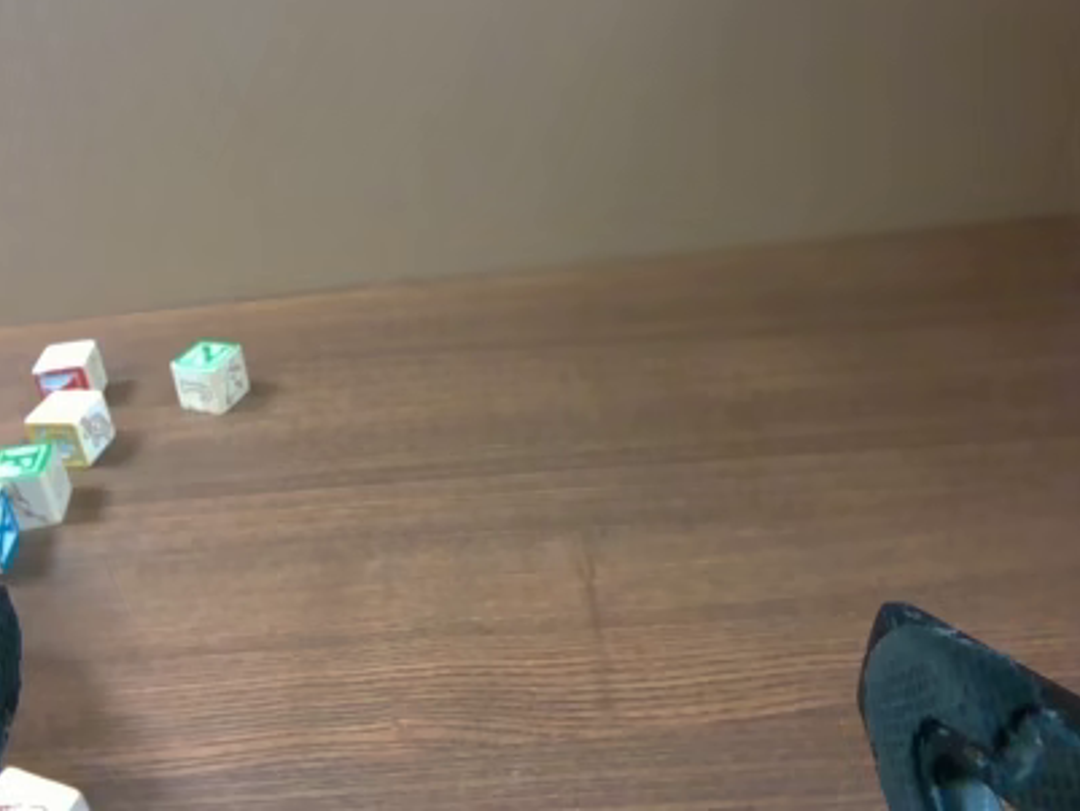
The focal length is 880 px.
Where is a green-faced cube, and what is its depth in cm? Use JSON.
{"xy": [214, 383], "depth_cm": 48.8}
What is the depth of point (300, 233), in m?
0.616
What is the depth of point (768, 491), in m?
0.393
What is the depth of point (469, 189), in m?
0.611
